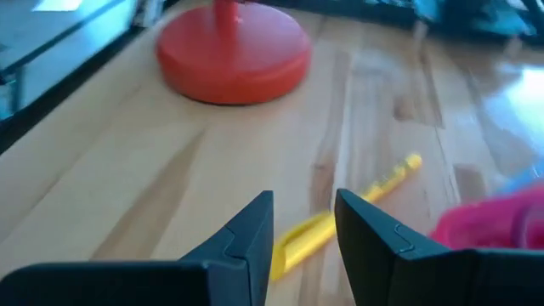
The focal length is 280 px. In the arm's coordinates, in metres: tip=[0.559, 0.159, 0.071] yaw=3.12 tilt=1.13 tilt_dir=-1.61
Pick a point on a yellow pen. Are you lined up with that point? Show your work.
Yellow pen: at (316, 235)
Where the gripper would land, going straight down: (291, 263)
Offset right in the image ~ 0.017 m
Offset up in the image ~ 0.016 m
Image right, in the arm's axes = (cos(yaw), sin(yaw)) = (cos(3.12), sin(3.12)) = (-1.000, 0.022)
Image up, in the arm's axes = (-sin(yaw), cos(yaw)) = (-0.022, -1.000)
Move = offset right * image right + offset up * image up = 0.017 * (-1.000, 0.022) + 0.016 * (-0.022, -1.000) = (-0.017, -0.016) m
Target = tip + move = (0.559, 0.159) + (-0.017, -0.016) = (0.542, 0.143) m
Length of the move = sqrt((-0.017)**2 + (-0.016)**2) = 0.023 m
Lined up (within 0.02 m)? 0.023 >= 0.02, so no
